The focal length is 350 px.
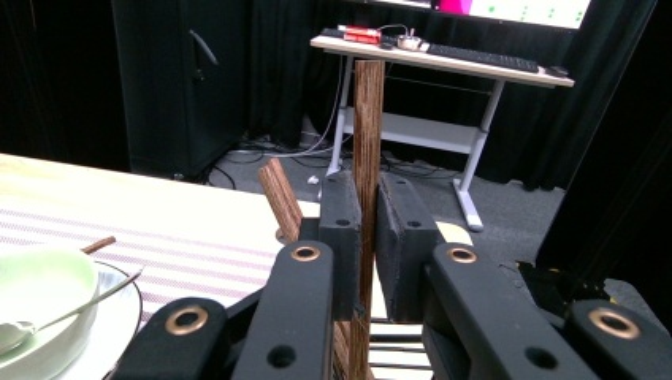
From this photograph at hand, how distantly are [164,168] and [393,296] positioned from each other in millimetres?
1756

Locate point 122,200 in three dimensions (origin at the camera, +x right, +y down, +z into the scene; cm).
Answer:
(-30.0, 1.4, 48.4)

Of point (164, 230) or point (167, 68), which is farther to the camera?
point (167, 68)

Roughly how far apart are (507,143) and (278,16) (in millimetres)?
1464

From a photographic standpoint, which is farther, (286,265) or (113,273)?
(113,273)

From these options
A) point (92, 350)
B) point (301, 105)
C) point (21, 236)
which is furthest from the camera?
point (301, 105)

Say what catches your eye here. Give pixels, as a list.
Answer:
- dark wooden chopstick (368, 129)

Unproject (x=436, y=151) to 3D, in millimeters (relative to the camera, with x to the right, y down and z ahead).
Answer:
(635, -243, 2148)

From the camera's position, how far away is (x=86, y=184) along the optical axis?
506 mm

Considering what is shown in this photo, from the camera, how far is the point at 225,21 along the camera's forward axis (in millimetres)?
1601

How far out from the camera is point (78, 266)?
0.957 ft

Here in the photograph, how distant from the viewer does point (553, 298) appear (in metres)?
1.293

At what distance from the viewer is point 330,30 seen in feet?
4.969

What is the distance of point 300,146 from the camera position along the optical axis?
2197 mm

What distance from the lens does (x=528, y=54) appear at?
68.28 inches

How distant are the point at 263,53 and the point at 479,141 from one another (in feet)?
4.182

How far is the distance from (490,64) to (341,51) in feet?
1.897

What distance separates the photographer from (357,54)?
132.7cm
